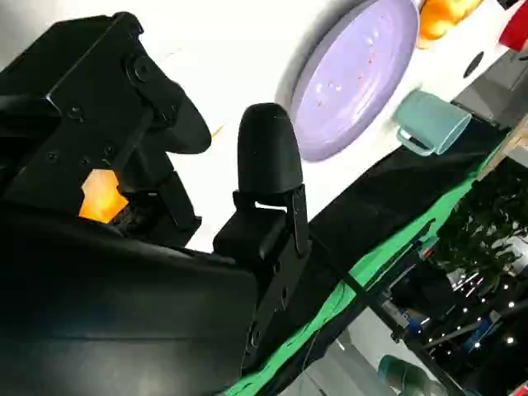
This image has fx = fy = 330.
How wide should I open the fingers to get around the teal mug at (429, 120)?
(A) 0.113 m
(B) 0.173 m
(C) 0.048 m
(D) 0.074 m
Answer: A
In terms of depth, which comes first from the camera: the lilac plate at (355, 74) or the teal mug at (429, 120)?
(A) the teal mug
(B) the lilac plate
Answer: B
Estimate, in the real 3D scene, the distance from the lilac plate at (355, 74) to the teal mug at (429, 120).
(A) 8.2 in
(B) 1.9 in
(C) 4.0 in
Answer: A
